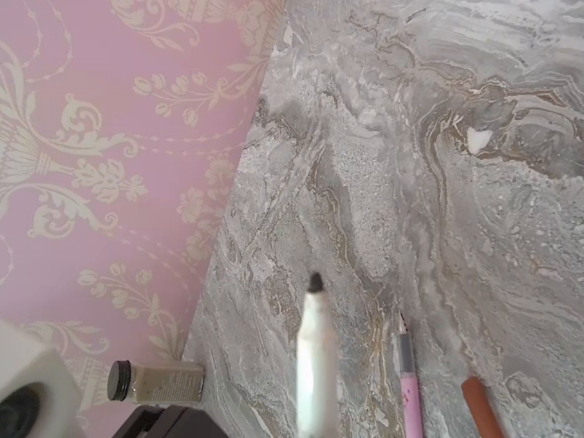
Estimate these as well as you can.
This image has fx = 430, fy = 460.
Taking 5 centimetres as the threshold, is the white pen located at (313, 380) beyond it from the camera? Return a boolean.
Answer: True
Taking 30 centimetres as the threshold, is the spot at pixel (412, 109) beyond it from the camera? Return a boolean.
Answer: True
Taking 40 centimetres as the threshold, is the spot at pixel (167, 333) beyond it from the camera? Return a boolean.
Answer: True
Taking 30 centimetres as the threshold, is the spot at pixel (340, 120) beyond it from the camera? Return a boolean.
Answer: True
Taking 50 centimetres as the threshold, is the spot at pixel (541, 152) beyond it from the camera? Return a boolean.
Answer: False
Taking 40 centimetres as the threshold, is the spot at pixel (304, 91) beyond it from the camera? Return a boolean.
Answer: True
